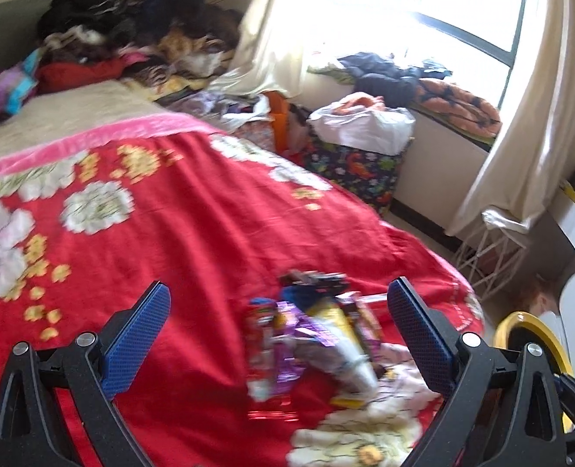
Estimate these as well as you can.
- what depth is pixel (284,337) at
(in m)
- It's 0.186 metres away.
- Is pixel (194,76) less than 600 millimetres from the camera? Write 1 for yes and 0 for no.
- 0
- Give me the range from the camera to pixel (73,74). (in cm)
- It's about 78.0 centimetres away.
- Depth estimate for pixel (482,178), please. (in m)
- Depth: 1.063 metres.
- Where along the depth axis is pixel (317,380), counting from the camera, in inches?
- 7.7 inches or so.
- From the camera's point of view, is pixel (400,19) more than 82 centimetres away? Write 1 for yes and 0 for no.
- 1
